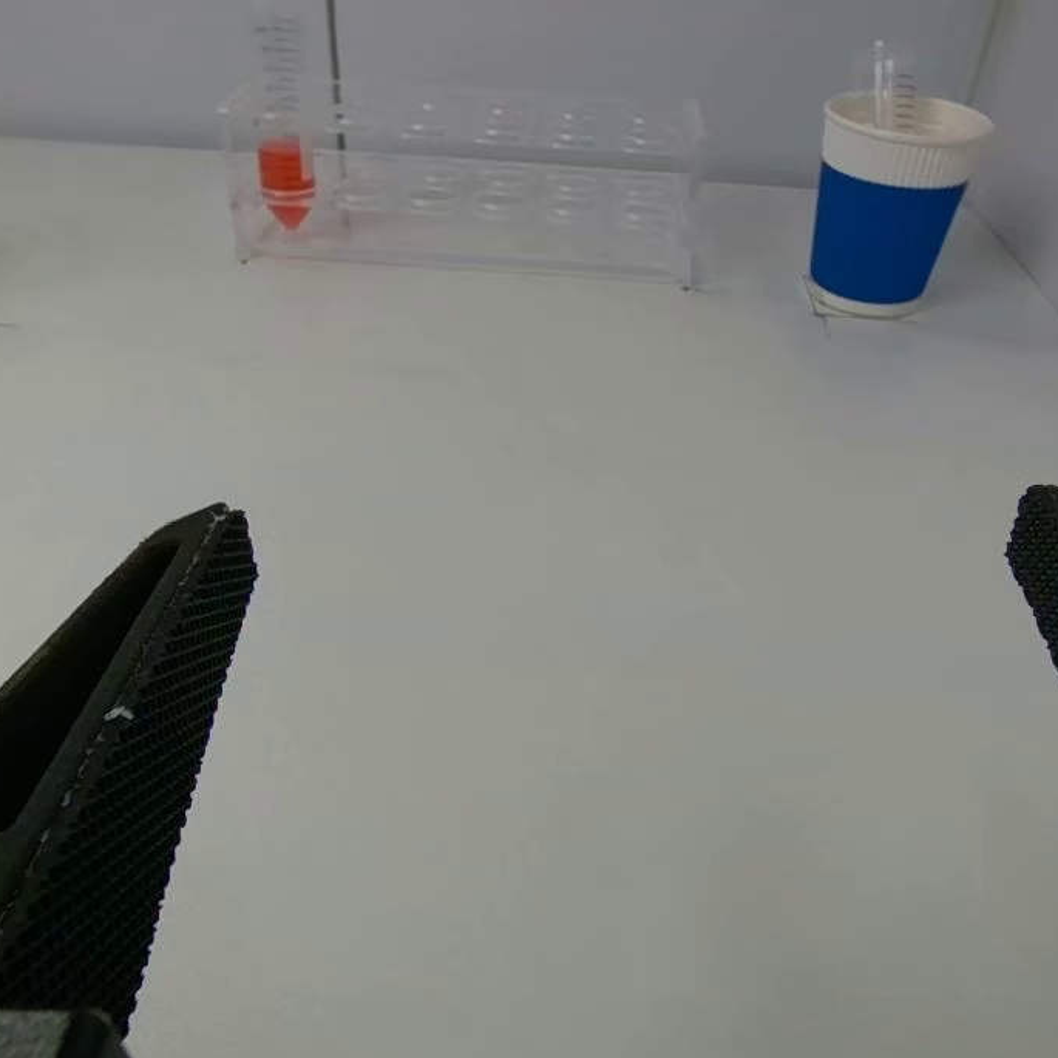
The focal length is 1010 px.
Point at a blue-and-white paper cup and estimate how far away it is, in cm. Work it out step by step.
Position in the image: (893, 172)
Edges: (889, 315), (907, 133)
Span in pixels = √((907 - 889)² + (315 - 133)²) = 183 px
Real span ≈ 8.8 cm
Depth = focal length × real span / span in pixels = 1010 × 8.8 / 183 = 48.6 cm
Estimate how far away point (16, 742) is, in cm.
8.8
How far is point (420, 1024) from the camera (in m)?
0.216
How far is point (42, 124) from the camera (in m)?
0.663
